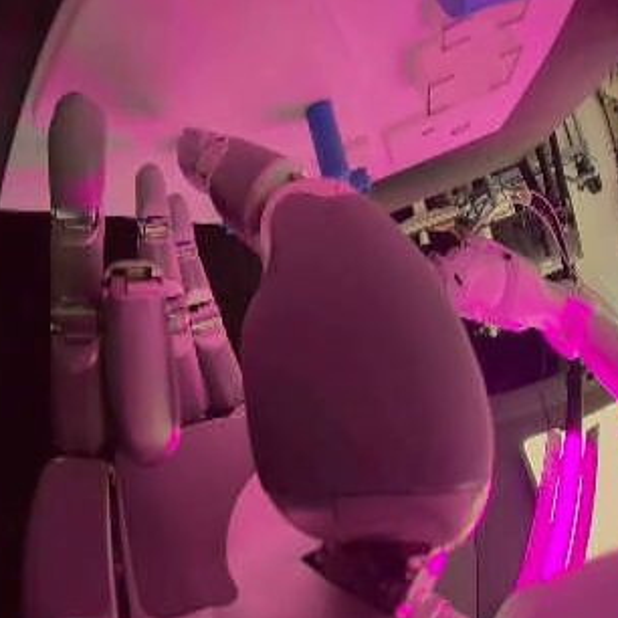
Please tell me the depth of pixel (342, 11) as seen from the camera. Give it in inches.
about 3.5 in
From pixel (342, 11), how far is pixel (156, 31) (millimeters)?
about 78 mm
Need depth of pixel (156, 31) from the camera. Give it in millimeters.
about 64 mm
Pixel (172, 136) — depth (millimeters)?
about 125 mm
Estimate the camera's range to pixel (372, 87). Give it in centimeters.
about 15.1 cm
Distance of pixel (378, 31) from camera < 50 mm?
no
